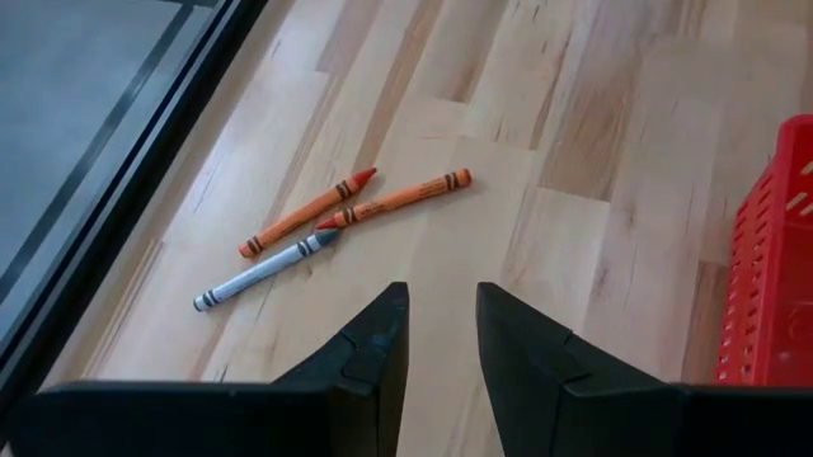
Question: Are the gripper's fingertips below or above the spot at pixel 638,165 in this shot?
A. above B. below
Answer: B.

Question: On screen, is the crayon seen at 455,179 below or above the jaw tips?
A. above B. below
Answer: A.

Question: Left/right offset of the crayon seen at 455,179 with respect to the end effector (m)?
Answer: 0.015 meters to the right.

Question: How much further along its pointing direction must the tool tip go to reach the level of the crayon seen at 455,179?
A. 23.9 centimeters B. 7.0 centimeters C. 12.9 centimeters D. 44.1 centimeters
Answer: C.

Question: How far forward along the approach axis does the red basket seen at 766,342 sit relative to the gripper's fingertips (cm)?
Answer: 1.7 centimeters.

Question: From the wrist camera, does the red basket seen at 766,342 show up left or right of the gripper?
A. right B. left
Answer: A.

